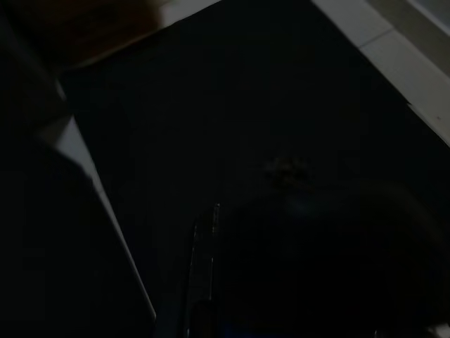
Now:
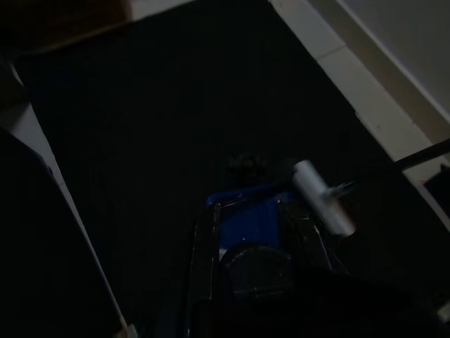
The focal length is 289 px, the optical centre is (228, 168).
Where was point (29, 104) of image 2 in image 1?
[71, 117]
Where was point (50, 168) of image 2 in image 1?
[90, 177]
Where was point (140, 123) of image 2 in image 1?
[174, 129]
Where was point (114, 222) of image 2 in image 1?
[150, 230]
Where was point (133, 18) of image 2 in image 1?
[164, 25]
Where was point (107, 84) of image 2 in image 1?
[141, 92]
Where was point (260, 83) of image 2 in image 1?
[297, 79]
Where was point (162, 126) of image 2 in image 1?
[195, 131]
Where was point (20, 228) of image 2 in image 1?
[53, 240]
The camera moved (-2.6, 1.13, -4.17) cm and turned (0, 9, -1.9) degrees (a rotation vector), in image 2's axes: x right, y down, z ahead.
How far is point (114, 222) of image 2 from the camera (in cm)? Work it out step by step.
Match in image 1: (150, 230)
Lens distortion: small
With the camera's turn undone = (150, 230) rotated by (0, -9, 1.9) degrees = (97, 230)
Disparity in x = 97 − 114 = -17 px
Pixels from centre = 97 − 228 = -131 px
Depth = (focal length × move right − pixels from centre × move ahead) ÷ disparity = (289 × (-2.6) − (-131) × (-4.17)) ÷ (-17) = (-751.4 − 546.27) ÷ (-17) = -1297.67 ÷ (-17) = 76.3 cm
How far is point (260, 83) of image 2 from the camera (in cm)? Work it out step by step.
Match in image 1: (297, 79)
Lens distortion: small
With the camera's turn undone = (297, 79) rotated by (0, -9, 1.9) degrees = (253, 83)
Disparity in x = 253 − 260 = -7 px, too small to triangulate
Estimated depth ≈ 94.5 cm
